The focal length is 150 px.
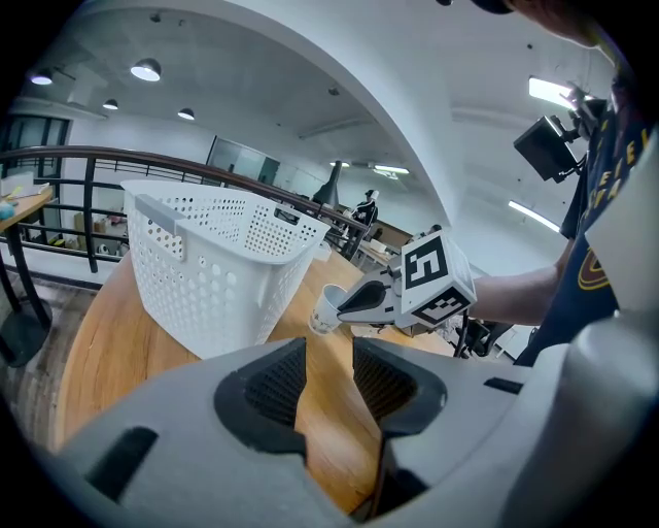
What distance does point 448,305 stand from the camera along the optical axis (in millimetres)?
136

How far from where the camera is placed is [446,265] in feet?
0.42

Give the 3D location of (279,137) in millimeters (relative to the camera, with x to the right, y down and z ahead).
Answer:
(-1794, -4537, 4627)

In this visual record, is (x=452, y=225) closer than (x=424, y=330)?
No

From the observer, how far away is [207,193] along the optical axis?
0.825ft

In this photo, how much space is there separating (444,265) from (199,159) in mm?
6837

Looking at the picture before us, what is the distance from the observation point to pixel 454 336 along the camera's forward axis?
5.485 feet

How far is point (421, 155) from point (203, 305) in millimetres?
2560

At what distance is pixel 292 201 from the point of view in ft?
3.85

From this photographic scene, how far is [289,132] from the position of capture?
4.61 m

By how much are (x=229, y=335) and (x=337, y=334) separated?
282mm

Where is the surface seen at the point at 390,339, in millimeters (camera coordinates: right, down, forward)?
(188, 237, 425)

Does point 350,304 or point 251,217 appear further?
point 251,217

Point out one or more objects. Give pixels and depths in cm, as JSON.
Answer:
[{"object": "basket", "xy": [205, 269], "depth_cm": 10.1}, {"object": "held cup", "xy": [327, 306], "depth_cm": 26.2}]

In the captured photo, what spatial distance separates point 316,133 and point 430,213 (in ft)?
14.52

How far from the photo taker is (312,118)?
3475mm

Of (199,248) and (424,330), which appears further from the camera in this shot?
(424,330)

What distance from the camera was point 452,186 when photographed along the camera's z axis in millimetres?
2617
